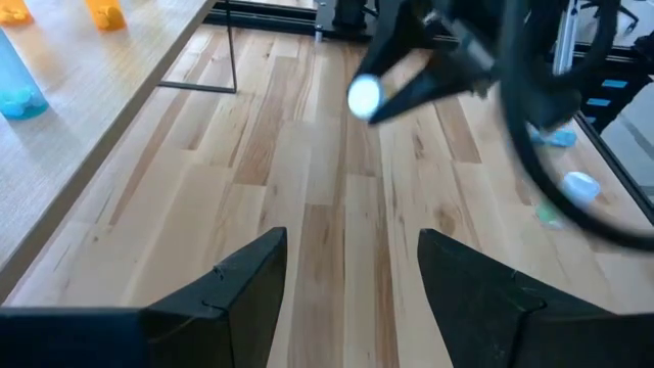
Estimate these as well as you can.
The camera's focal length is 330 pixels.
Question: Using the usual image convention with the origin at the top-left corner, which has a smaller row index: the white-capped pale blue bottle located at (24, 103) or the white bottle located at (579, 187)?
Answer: the white-capped pale blue bottle

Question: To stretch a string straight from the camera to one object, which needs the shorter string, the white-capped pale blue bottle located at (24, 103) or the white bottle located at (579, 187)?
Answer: the white-capped pale blue bottle

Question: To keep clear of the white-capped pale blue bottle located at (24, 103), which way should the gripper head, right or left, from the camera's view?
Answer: right

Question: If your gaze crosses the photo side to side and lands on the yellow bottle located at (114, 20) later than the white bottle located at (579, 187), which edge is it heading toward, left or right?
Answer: left

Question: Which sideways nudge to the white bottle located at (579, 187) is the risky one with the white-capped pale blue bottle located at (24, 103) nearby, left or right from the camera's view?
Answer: left

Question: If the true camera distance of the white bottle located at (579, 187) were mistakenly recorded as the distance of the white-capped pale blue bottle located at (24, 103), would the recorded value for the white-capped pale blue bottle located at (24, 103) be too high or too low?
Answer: too high

